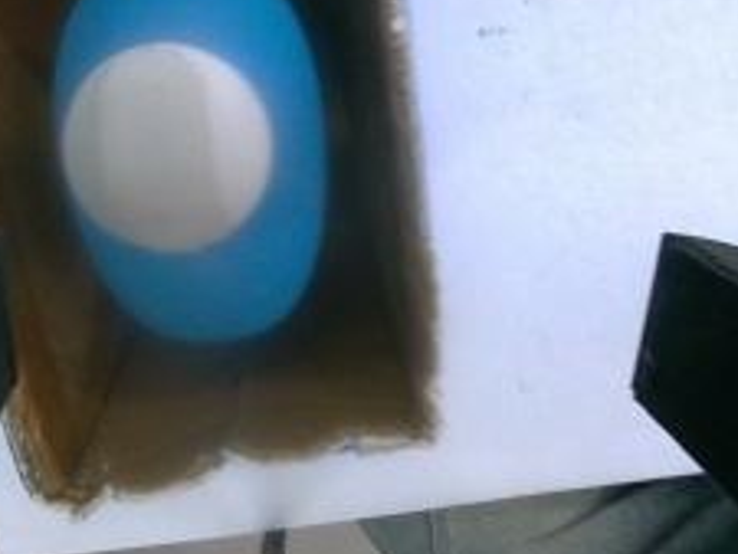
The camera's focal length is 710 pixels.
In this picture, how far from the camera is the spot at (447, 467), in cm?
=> The spot at (447, 467) sits about 35.8 cm away.
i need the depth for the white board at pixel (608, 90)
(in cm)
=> The white board at pixel (608, 90) sits about 30.5 cm away.
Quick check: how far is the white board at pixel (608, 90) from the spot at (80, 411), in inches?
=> Straight line: 9.5 in.
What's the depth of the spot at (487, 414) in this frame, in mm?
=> I'd say 350 mm.
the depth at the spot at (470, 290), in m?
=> Somewhere near 0.328 m.
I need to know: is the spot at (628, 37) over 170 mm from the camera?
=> Yes.
